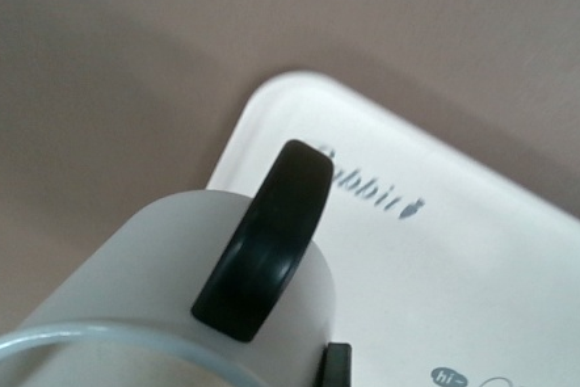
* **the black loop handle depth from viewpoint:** 10cm
